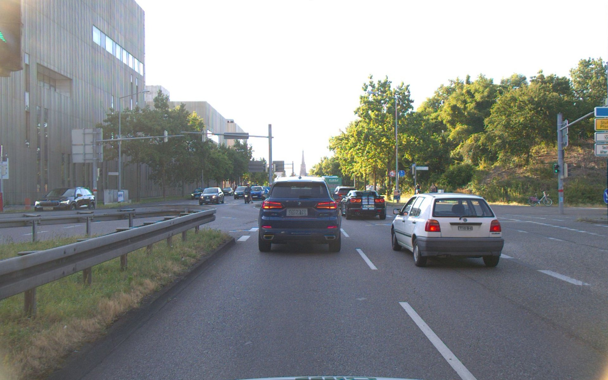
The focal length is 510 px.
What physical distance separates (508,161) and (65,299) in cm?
4883

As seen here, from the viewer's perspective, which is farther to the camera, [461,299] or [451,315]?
[461,299]

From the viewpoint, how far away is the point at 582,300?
7.28 m

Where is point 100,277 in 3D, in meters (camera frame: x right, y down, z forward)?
(-2.85, 1.18, 6.97)

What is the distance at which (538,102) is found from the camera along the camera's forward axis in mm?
47801

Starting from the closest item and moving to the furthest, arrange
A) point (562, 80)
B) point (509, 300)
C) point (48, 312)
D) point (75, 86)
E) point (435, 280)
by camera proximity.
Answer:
point (48, 312) → point (509, 300) → point (435, 280) → point (75, 86) → point (562, 80)

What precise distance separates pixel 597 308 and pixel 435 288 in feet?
7.47

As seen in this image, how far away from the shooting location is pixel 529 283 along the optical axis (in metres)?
8.57

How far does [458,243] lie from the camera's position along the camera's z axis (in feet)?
30.4

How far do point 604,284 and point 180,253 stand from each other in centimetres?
743

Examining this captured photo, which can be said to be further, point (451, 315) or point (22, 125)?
point (22, 125)

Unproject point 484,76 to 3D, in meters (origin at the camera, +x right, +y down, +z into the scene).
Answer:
(21.84, -13.10, 63.64)

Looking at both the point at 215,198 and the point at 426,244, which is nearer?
the point at 426,244

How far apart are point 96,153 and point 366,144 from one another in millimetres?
27603

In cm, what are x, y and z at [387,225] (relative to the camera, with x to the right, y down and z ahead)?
(315, 148, 2052)

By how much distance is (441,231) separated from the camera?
9.39 m

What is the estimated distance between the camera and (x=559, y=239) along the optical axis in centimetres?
1505

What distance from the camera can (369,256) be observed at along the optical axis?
11.7 metres

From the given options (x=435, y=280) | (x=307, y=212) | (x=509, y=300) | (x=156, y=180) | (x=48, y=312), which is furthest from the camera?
(x=156, y=180)

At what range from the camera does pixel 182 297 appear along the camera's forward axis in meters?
7.31

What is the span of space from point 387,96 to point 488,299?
45.7 meters

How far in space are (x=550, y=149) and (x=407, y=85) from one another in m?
14.5

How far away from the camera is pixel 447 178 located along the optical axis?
57466 millimetres
